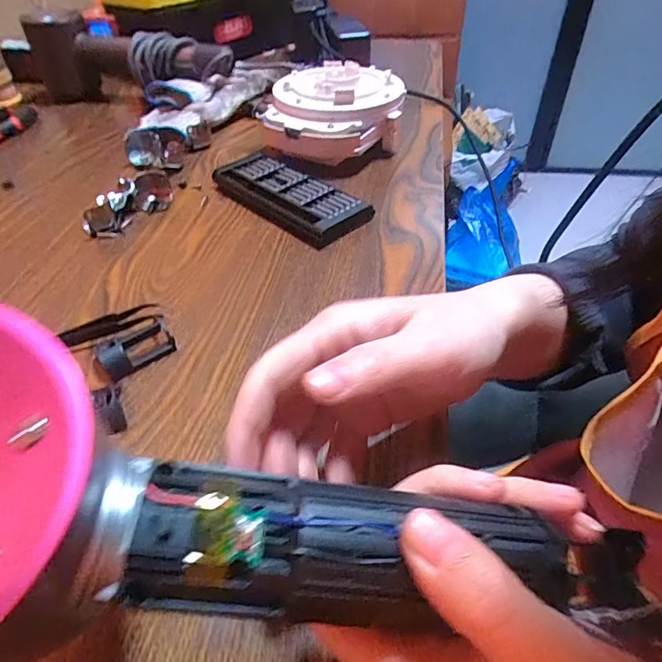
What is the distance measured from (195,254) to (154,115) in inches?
10.66

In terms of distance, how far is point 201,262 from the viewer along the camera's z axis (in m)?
0.376

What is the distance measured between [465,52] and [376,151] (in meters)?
1.258

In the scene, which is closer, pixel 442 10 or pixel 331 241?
pixel 331 241

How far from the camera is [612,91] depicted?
1.679 meters

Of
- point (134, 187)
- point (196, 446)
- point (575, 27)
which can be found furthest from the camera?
point (575, 27)

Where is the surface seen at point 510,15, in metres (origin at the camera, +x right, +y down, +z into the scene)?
(0.553, -0.972, 1.433)

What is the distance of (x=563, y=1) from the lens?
141.7cm

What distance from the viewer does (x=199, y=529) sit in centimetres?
11.4

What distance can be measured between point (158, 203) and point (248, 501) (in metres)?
0.381

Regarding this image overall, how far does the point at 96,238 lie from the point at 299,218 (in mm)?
174

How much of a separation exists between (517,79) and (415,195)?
144.4cm

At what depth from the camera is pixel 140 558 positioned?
0.358 ft

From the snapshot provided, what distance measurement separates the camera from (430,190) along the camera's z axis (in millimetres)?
442

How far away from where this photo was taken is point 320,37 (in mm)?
667

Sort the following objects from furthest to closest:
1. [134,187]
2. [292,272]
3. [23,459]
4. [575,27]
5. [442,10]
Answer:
[575,27], [442,10], [134,187], [292,272], [23,459]

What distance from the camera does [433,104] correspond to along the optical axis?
0.594m

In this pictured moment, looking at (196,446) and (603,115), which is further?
(603,115)

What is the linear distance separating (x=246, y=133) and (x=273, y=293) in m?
0.291

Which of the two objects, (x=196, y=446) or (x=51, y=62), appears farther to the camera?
(x=51, y=62)

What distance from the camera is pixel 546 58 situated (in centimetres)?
151.4

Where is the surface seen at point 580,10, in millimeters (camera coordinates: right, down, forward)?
(756, -969, 1411)

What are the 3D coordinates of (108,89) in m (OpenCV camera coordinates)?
(-0.329, -0.356, 0.687)
